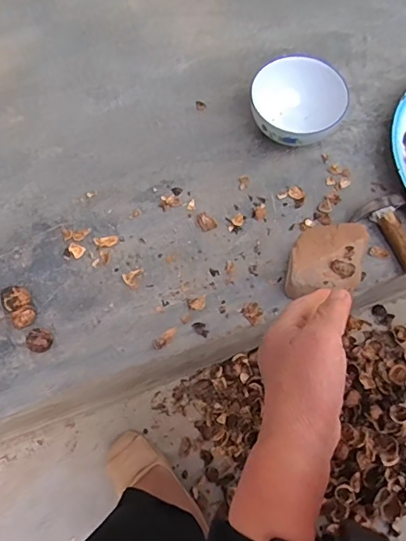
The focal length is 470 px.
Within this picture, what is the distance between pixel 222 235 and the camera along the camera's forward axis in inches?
26.82

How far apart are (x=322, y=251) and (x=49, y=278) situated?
0.376 meters

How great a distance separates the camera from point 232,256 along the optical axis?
67.1 cm

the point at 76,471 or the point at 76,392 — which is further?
the point at 76,471

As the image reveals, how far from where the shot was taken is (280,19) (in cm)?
84.6

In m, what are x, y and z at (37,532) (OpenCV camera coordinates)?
(-0.255, 0.403, 0.728)

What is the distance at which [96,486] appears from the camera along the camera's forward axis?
2.462ft

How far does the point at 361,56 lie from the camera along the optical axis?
2.600 feet

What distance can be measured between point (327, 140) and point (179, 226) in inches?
10.76

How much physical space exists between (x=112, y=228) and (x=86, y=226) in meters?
0.038

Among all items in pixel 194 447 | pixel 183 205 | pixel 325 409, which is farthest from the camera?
pixel 194 447

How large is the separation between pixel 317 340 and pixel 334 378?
0.025 meters

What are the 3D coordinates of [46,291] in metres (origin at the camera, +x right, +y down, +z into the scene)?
(-0.217, 0.029, 0.654)

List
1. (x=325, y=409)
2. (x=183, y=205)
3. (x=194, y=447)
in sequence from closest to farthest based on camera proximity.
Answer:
(x=325, y=409) → (x=183, y=205) → (x=194, y=447)

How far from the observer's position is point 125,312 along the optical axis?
0.642 meters

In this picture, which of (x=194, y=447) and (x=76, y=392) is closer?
(x=76, y=392)

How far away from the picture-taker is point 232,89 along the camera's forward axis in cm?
77.4

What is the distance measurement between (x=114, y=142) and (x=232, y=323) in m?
0.342

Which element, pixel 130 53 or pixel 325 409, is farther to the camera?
pixel 130 53

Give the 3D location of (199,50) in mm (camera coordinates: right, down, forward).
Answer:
(-7, -378, 804)

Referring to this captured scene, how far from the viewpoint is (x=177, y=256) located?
26.35 inches

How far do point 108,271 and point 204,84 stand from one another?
14.10 inches

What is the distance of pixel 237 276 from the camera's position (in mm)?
661
